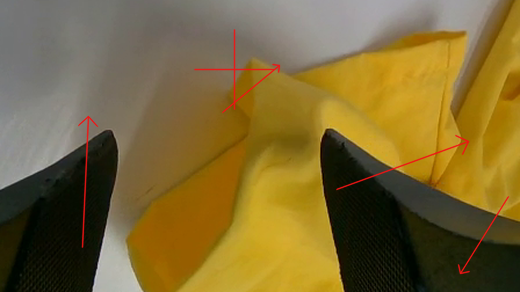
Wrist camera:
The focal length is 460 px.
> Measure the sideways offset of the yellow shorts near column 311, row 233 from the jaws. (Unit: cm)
4.4 right
